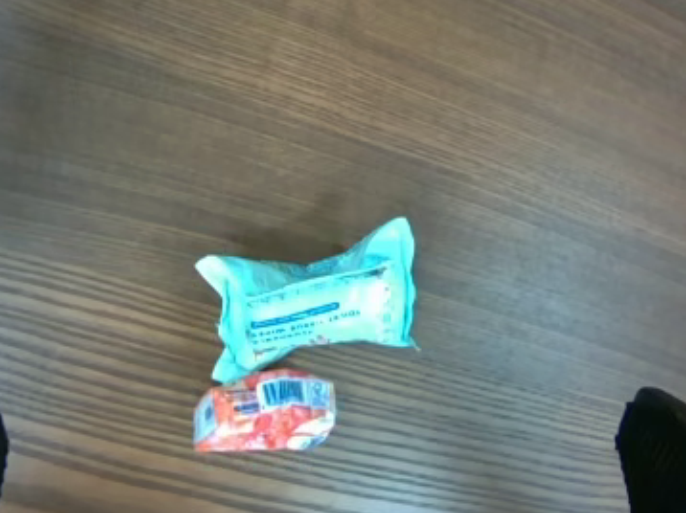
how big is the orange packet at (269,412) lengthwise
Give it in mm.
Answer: 74 mm end to end.
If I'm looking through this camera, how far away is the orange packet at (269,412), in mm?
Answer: Estimated at 330 mm.
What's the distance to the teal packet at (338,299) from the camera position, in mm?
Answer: Approximately 336 mm.
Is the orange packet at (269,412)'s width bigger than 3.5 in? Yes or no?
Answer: no
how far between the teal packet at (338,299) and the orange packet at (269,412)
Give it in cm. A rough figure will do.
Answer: Approximately 7 cm.
